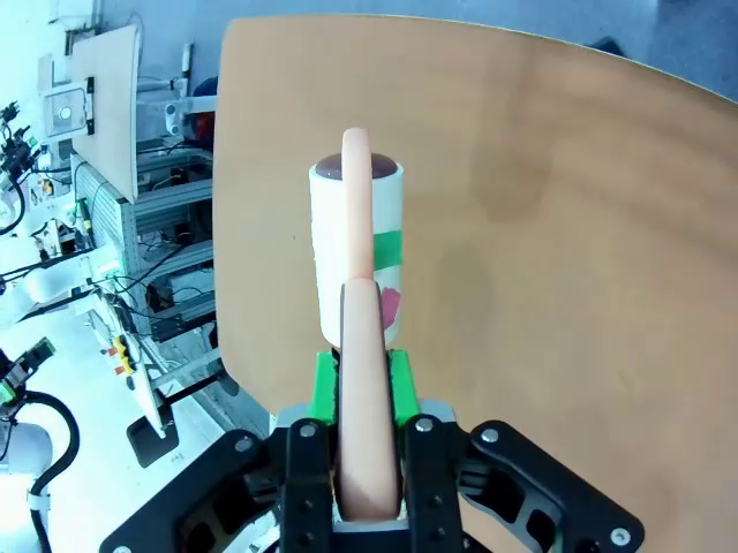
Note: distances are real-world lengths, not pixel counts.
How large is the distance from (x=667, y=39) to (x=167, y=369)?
2282 millimetres

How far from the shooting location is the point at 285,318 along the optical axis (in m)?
0.544

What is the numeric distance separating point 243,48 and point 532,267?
0.419m

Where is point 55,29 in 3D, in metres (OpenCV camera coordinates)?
(-3.247, -2.637, 2.813)

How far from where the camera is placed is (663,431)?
262 millimetres

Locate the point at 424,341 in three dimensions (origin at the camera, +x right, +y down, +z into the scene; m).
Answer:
(0.054, 0.056, 0.400)

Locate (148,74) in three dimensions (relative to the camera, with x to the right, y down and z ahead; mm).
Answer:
(-1595, -1511, 2450)

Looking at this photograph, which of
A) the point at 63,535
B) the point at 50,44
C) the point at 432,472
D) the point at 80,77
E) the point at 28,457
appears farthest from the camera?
the point at 50,44

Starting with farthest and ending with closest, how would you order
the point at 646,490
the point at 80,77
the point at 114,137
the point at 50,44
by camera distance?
the point at 50,44 → the point at 80,77 → the point at 114,137 → the point at 646,490

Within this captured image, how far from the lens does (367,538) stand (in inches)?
3.02

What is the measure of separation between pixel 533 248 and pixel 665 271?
104mm

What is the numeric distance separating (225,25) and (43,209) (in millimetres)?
1332

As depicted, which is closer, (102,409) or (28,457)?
(28,457)

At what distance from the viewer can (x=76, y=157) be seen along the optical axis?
171.1 cm

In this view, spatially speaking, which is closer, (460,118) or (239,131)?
(460,118)

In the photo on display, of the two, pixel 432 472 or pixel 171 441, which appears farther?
pixel 171 441

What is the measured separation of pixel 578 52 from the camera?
229 mm

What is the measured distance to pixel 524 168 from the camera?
286 millimetres

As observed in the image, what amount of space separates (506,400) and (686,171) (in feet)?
0.809

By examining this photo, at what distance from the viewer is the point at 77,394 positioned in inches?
116.83

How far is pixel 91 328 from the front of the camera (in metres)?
3.505

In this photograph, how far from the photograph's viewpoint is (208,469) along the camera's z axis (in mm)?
95

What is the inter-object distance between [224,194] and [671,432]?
1.943ft
